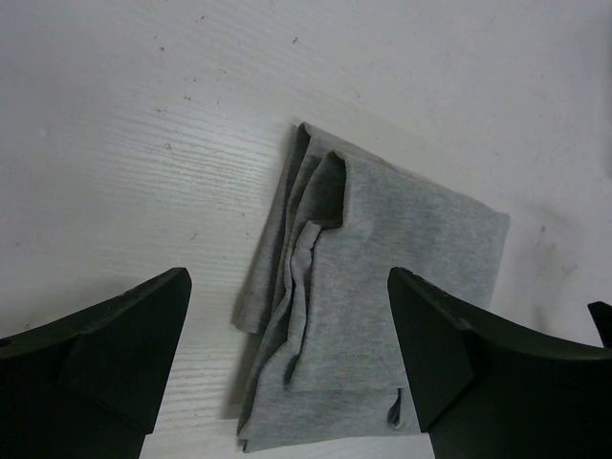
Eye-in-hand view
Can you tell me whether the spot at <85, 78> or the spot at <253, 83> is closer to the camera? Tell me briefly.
The spot at <85, 78>, I think.
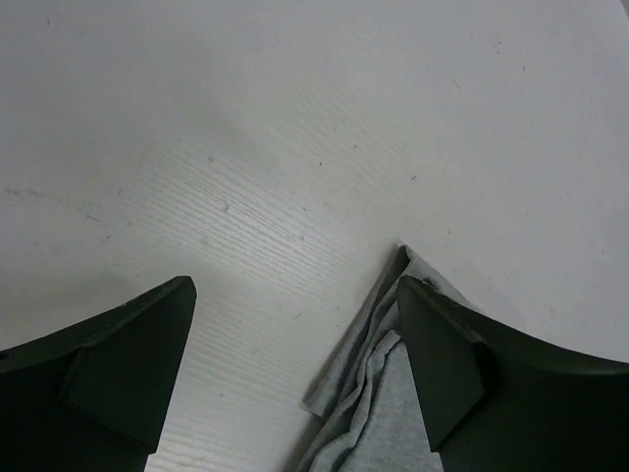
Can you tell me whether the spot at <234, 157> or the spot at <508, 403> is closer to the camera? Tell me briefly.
The spot at <508, 403>, I think.
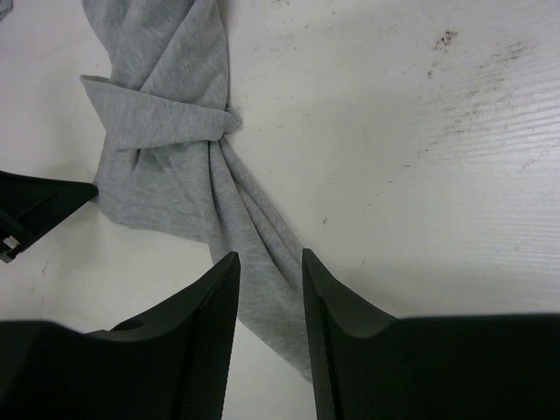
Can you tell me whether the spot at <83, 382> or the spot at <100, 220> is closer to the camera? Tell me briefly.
The spot at <83, 382>, I think.
